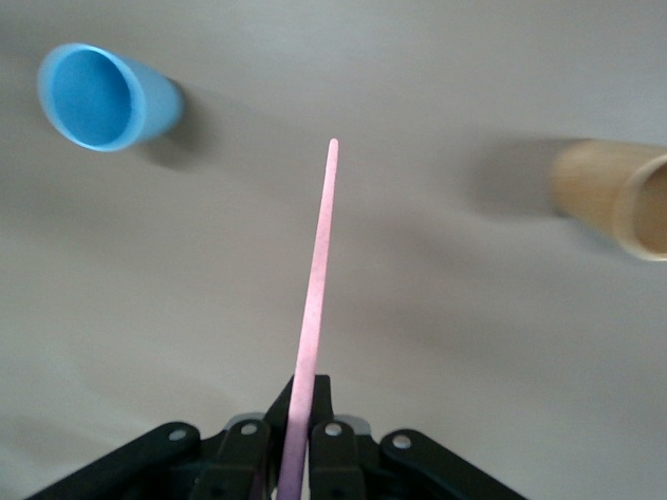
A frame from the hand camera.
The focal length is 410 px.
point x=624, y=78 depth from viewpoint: 379 mm
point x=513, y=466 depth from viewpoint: 537 mm
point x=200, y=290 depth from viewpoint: 486 mm
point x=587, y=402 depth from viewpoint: 496 mm
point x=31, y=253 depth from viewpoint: 488 mm
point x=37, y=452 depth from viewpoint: 595 mm
